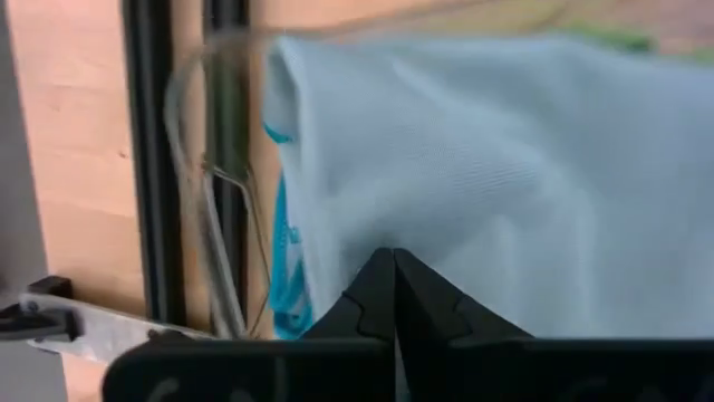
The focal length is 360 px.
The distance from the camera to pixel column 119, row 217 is 282 millimetres.
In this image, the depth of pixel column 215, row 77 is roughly 234 millimetres.
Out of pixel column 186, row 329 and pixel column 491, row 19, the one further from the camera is pixel column 186, row 329.
